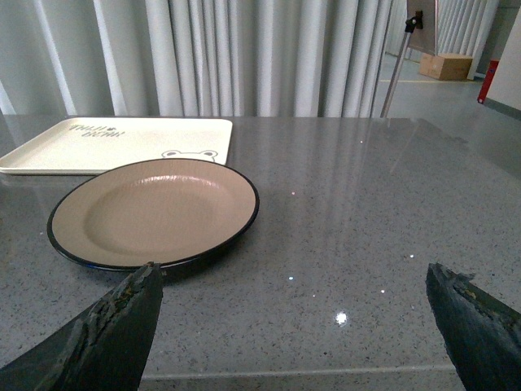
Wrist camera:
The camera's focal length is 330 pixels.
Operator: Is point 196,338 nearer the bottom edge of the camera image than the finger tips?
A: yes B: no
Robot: A: yes
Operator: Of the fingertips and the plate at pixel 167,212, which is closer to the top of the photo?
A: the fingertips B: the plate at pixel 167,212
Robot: B: the plate at pixel 167,212
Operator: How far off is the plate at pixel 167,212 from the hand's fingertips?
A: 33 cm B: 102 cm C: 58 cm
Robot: A: 33 cm
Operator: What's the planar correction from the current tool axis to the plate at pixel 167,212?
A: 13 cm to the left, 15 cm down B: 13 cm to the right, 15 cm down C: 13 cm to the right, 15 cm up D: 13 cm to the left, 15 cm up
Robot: A: 13 cm to the left, 15 cm down
